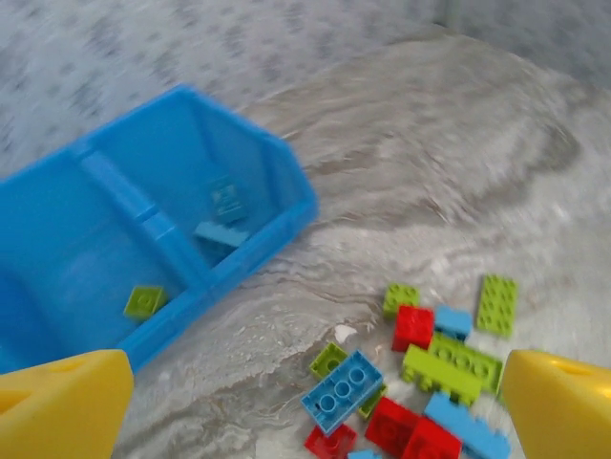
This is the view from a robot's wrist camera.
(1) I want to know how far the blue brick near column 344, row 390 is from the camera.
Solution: Approx. 30.3 cm.
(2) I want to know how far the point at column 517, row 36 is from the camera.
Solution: Approx. 70.8 cm.
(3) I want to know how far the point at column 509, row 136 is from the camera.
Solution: Approx. 53.8 cm.
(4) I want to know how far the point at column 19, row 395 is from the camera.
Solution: Approx. 7.0 cm.
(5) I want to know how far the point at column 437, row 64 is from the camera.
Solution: Approx. 67.6 cm.
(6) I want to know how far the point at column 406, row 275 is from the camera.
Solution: Approx. 40.9 cm.
